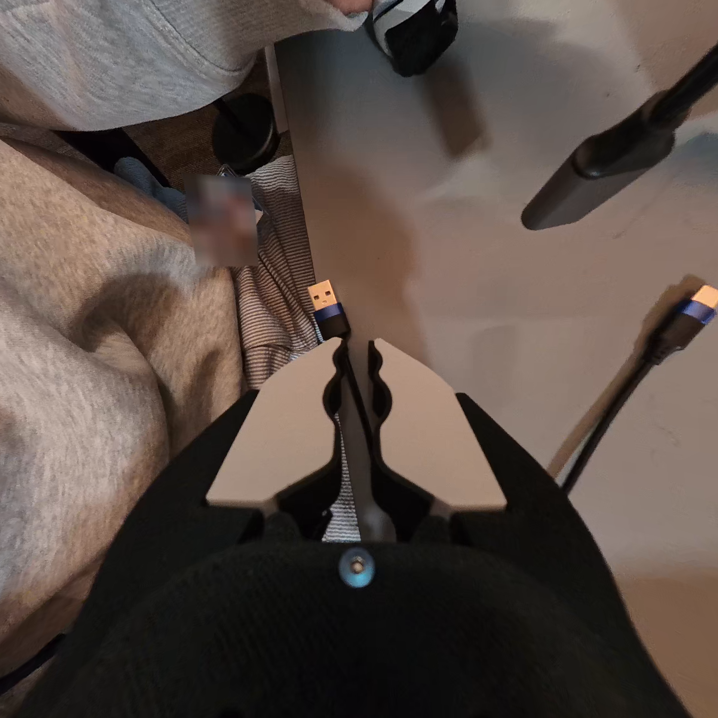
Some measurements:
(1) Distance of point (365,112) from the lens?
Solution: 6.0 inches.
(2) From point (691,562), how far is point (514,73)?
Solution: 8.6 inches.
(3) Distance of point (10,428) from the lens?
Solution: 5.3 inches.
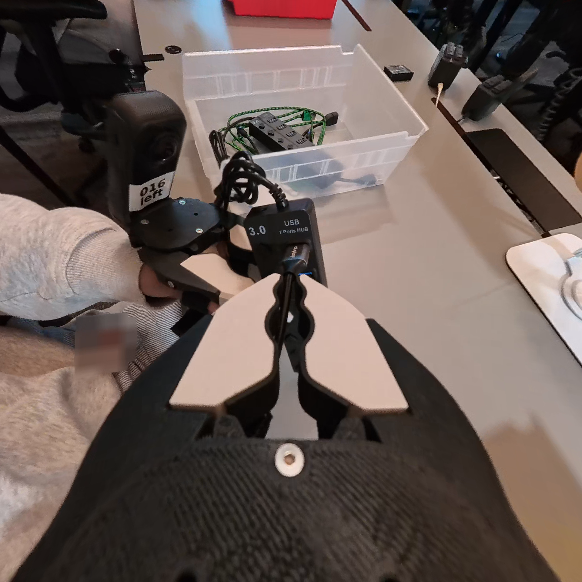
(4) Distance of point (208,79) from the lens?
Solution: 14.2 inches.
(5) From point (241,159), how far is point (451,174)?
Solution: 17.8 inches.
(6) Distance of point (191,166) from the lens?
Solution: 15.3 inches.
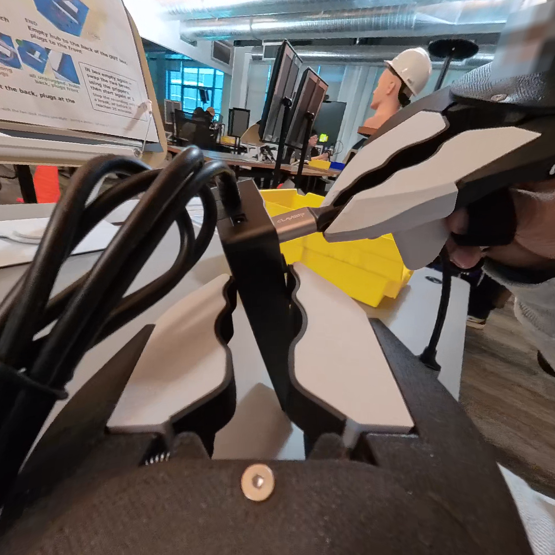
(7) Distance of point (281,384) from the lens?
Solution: 6.3 inches.
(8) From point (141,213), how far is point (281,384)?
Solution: 5.1 inches.
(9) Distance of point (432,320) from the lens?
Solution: 16.2 inches.
